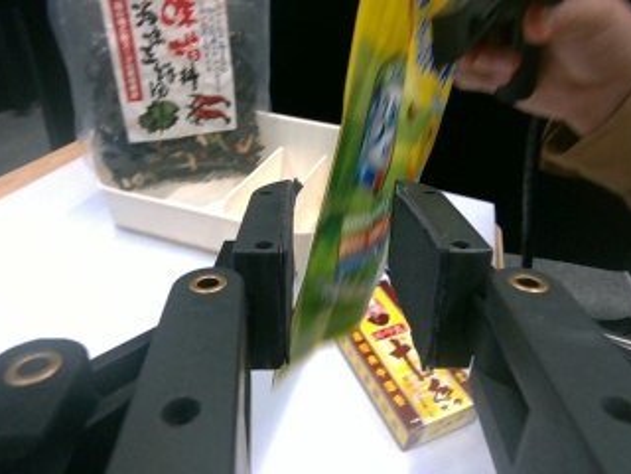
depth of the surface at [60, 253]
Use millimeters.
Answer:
385 millimeters
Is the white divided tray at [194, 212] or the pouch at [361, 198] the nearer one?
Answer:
the pouch
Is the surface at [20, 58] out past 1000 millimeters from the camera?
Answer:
yes
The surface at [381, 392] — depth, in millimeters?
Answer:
268 millimeters
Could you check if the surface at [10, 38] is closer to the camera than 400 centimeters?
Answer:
yes
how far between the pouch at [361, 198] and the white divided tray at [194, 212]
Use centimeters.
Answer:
26.4 centimeters
